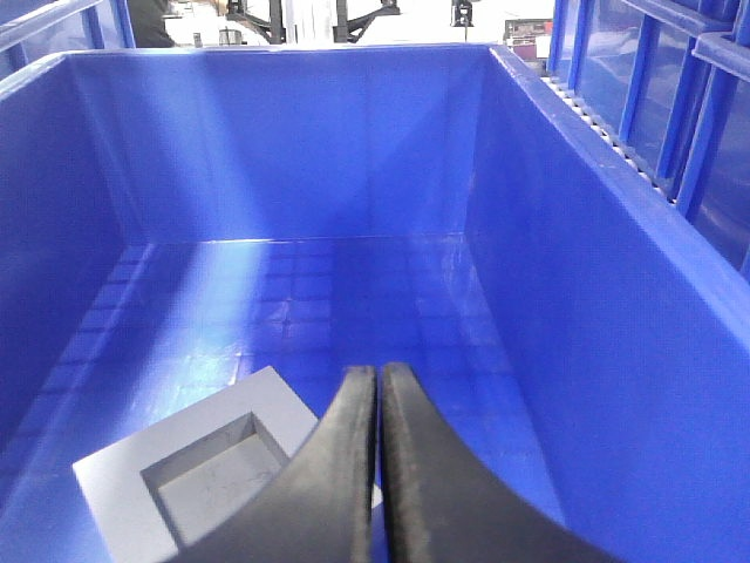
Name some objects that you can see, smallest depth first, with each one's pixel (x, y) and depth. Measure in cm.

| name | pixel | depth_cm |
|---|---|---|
| blue plastic bin | [714, 196] | 47.6 |
| blue plastic bin | [177, 226] | 52.4 |
| blue plastic bin | [31, 31] | 57.4 |
| blue plastic bin | [631, 63] | 67.0 |

